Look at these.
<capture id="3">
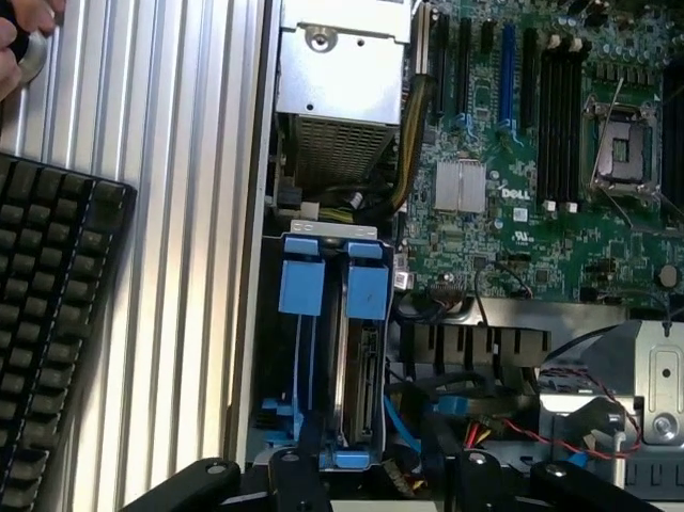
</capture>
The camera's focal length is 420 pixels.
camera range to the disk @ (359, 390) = 215 millimetres
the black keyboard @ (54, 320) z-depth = 317 millimetres
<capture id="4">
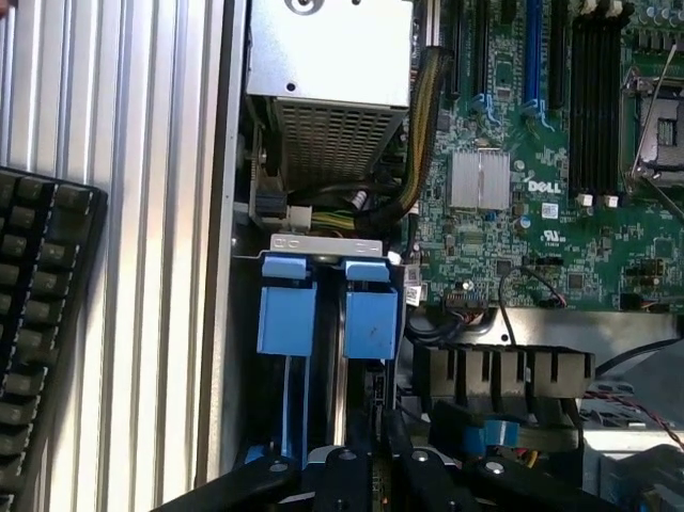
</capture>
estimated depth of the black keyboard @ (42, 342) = 274 millimetres
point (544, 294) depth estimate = 313 millimetres
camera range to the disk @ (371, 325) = 165 millimetres
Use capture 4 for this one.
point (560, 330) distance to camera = 331 millimetres
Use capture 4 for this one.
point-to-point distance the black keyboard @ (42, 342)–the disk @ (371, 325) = 237 millimetres
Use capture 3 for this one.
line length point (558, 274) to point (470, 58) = 207 millimetres
